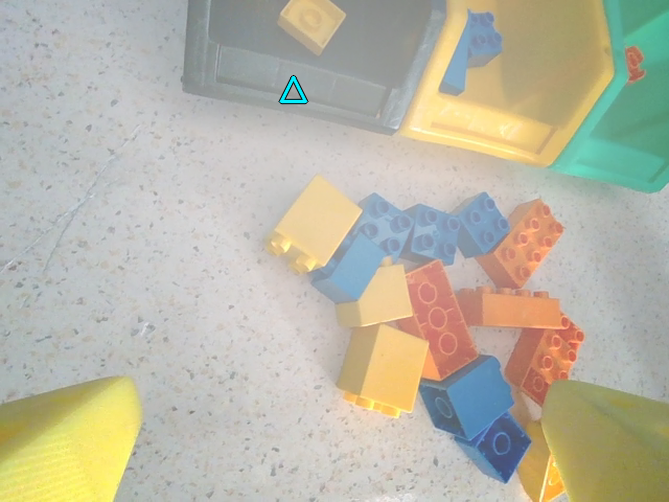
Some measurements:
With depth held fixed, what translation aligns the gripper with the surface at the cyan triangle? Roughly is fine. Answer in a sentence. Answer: It needs 3 cm to the left and 5 cm up.
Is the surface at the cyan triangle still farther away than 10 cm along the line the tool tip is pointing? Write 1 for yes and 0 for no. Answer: 1
